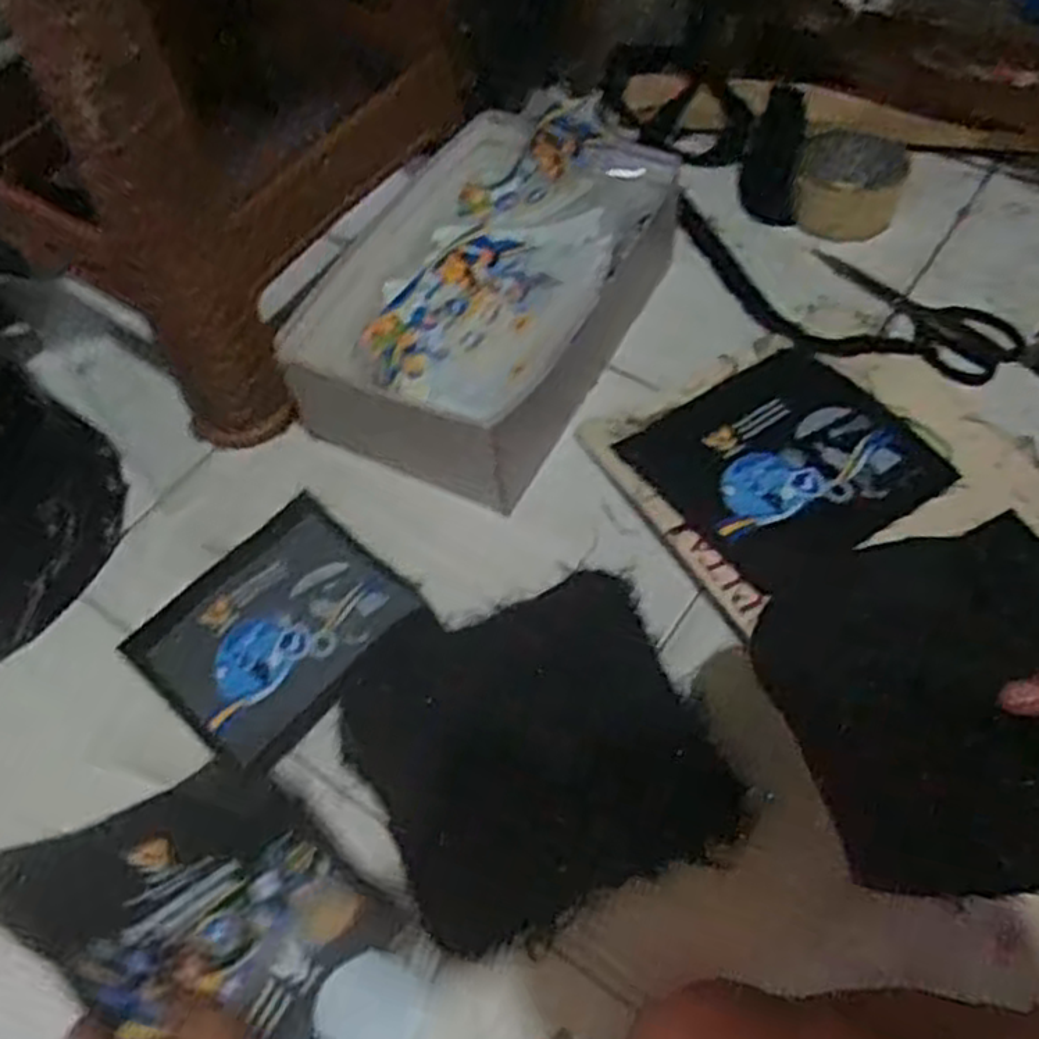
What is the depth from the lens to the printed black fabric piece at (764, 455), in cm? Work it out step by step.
Edge pixels: (613, 445), (956, 479)
Actual span across the line of sight ≈ 25.2 cm
Span in the image = √((956 − 613)² + (479 − 445)²) = 345 px
Focal length ≈ 980 px
Distance from the camera = focal length × actual span ÷ span in the image = 980 × 25.2 ÷ 345 = 71.6 cm
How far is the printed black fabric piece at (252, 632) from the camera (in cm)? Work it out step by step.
Edge pixels: (357, 541), (182, 718)
Actual span across the line of sight ≈ 17.7 cm
Span in the image = √((357 − 182)² + (718 − 541)²) = 249 px
Distance from the camera = focal length × actual span ÷ span in the image = 980 × 17.7 ÷ 249 = 69.7 cm
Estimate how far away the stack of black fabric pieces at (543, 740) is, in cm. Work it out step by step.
Edge pixels: (402, 619), (551, 932)
Actual span across the line of sight ≈ 21.8 cm
Span in the image = √((551 − 402)² + (932 − 619)²) = 347 px
Distance from the camera = focal length × actual span ÷ span in the image = 980 × 21.8 ÷ 347 = 61.6 cm
